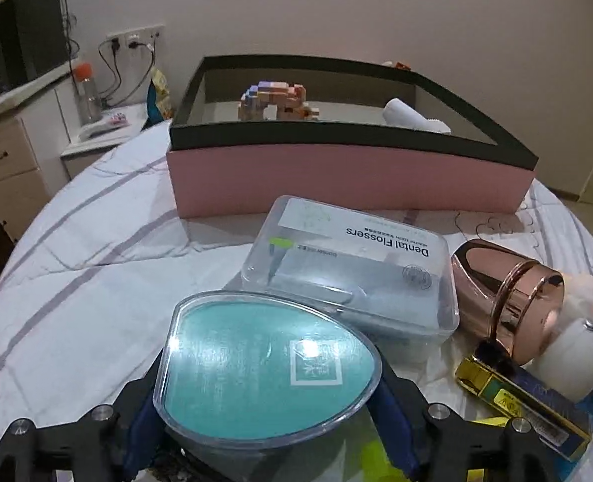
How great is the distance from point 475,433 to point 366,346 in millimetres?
47

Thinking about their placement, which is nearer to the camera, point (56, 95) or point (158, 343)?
point (158, 343)

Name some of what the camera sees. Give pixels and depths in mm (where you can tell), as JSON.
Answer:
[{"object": "clear tub labelled Dental Flossers", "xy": [350, 271]}, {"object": "pink storage box", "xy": [345, 181], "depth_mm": 181}, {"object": "rose-gold lidded container", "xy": [504, 296], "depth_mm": 105}, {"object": "teal insert", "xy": [265, 371], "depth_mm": 84}]

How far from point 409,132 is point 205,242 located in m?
0.133

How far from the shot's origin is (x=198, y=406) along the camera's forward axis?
73 mm

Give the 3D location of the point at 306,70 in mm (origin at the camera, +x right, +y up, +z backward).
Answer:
(16, 207, -332)

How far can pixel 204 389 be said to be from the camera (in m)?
0.077

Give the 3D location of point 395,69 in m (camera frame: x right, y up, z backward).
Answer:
(0.134, 0.228, -0.347)

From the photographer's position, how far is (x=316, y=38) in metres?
1.081

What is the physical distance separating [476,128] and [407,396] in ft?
0.950

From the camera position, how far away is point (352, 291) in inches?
4.58

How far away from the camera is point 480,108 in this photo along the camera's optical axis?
1.408 meters

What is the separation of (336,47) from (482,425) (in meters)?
1.384

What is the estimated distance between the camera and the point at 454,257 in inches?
5.42

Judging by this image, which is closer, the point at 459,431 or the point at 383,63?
the point at 459,431

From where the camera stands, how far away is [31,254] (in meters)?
0.140

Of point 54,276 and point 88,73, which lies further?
point 88,73

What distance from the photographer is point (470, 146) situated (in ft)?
0.579
